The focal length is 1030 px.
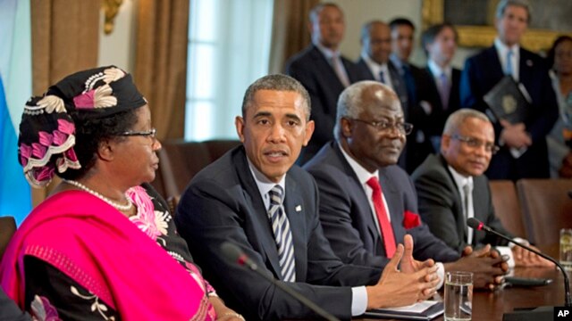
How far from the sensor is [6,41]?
4609 mm

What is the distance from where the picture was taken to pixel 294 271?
325 centimetres

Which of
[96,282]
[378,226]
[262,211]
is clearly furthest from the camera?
[378,226]

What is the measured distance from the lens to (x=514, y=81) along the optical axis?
668 centimetres

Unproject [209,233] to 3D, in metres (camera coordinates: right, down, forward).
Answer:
(-0.23, 0.22, 3.04)

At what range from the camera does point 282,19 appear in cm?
718

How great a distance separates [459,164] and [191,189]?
1.85 meters

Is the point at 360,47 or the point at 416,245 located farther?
the point at 360,47

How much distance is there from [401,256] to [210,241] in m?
0.60

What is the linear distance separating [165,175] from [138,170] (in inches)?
90.0

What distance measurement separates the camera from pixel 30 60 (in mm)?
4809

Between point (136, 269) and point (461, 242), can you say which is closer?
point (136, 269)

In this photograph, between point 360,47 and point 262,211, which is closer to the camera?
point 262,211

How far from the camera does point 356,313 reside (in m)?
2.95

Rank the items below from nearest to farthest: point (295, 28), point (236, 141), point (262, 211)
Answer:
point (262, 211) < point (236, 141) < point (295, 28)

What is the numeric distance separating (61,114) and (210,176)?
0.77m

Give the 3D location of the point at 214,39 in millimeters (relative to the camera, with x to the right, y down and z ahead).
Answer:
(-465, -792, 6707)

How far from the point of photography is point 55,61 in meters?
4.89

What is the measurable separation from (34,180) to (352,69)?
4.10 m

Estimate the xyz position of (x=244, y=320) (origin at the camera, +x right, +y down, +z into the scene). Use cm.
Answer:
(-11, 43, 276)

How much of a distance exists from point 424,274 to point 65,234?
1.19m

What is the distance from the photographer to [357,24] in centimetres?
823

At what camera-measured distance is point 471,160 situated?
4.61 metres
